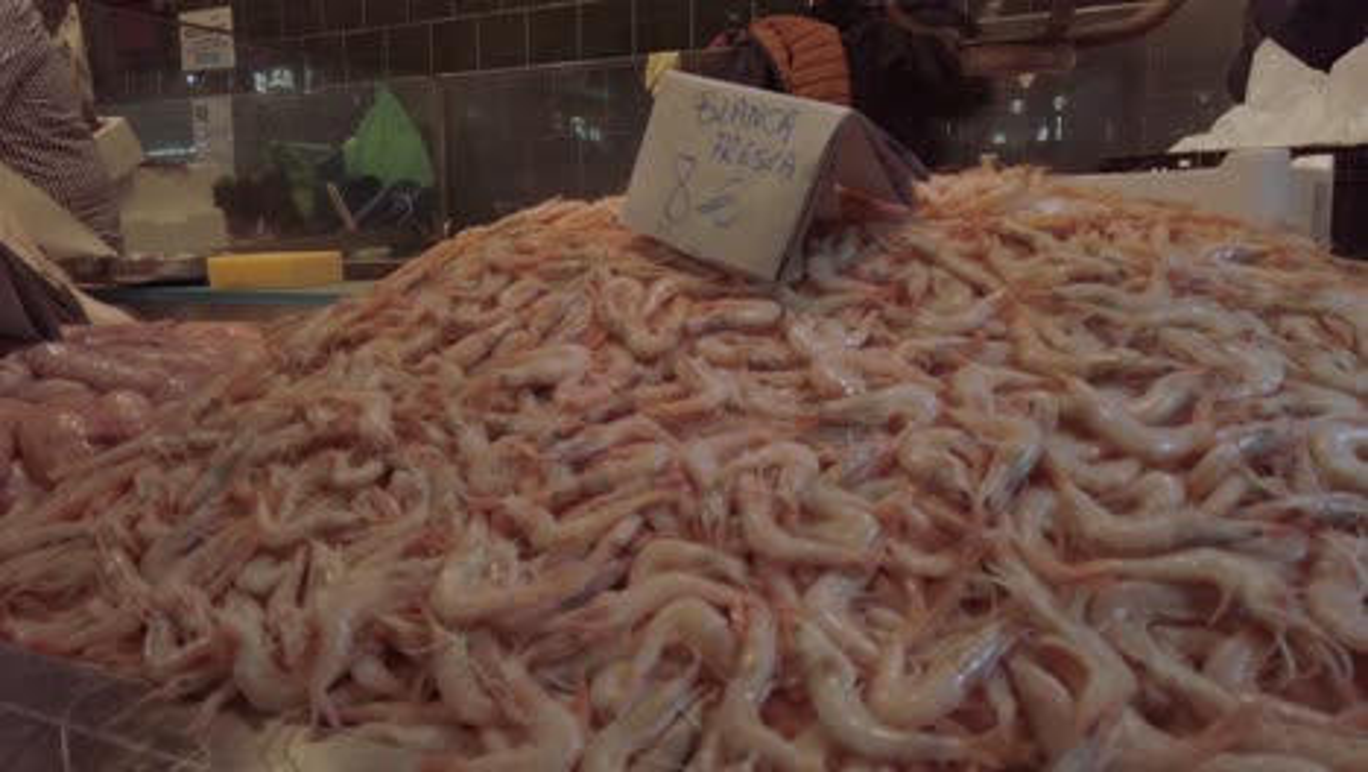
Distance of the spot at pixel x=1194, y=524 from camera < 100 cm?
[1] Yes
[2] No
1

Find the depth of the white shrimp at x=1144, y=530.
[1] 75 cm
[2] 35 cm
1

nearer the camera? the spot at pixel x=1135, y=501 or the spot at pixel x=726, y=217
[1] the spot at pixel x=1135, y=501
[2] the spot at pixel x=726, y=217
1

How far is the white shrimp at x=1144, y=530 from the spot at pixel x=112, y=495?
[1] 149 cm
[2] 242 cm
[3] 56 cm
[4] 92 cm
3

